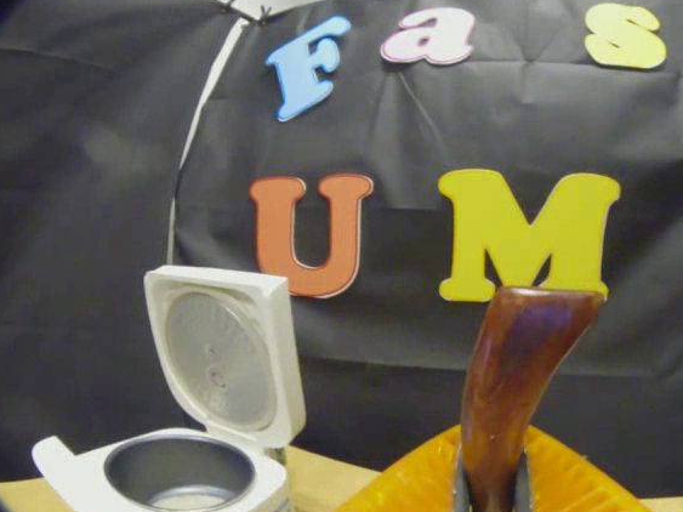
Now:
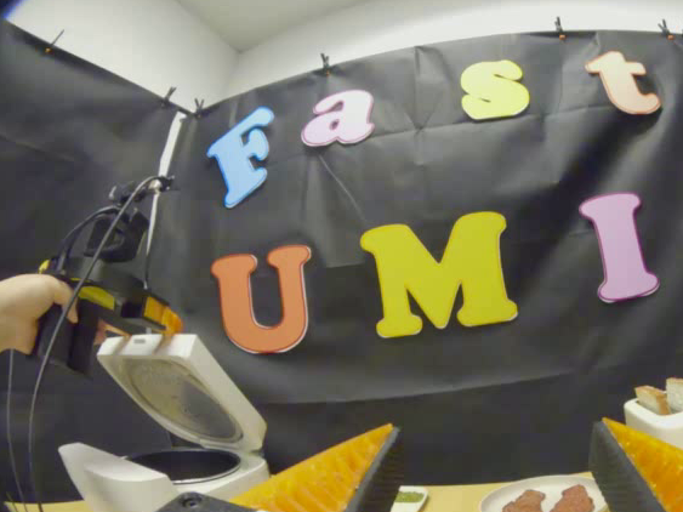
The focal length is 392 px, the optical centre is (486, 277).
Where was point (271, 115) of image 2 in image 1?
[347, 25]
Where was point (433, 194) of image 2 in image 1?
[537, 141]
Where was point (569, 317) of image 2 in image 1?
[662, 314]
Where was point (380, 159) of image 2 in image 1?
[476, 89]
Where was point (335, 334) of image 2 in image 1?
[388, 286]
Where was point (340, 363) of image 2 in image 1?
[389, 321]
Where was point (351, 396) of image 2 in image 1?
[396, 360]
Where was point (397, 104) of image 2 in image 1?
[504, 30]
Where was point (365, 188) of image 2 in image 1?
[454, 121]
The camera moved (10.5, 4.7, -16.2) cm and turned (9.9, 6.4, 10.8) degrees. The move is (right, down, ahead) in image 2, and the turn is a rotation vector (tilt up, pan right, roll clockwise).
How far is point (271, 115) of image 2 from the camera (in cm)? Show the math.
In image 1: (347, 25)
Lens distortion: too large to triangulate
Estimated depth ≈ 104.2 cm
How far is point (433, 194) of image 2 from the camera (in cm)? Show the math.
In image 1: (537, 141)
Lens distortion: too large to triangulate
Estimated depth ≈ 95.9 cm
